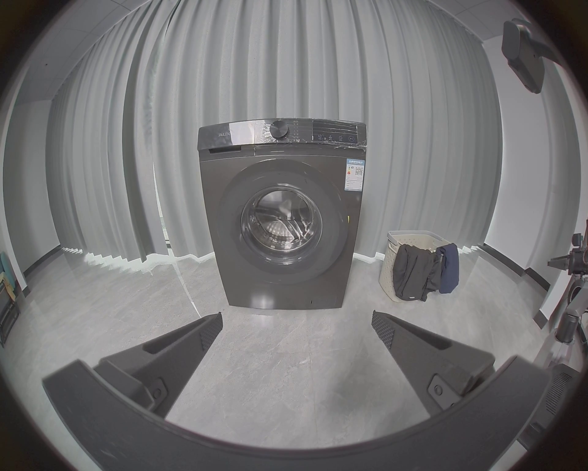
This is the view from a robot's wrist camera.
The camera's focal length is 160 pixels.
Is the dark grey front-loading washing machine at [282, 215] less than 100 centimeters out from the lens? Yep
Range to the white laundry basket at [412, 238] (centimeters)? 87.8 centimeters
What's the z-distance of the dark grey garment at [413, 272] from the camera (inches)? 24.8 inches
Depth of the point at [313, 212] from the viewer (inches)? 22.0 inches
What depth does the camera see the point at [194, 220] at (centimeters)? 108.4 centimeters
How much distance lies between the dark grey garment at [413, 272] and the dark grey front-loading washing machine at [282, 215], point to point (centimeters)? 65.3 centimeters
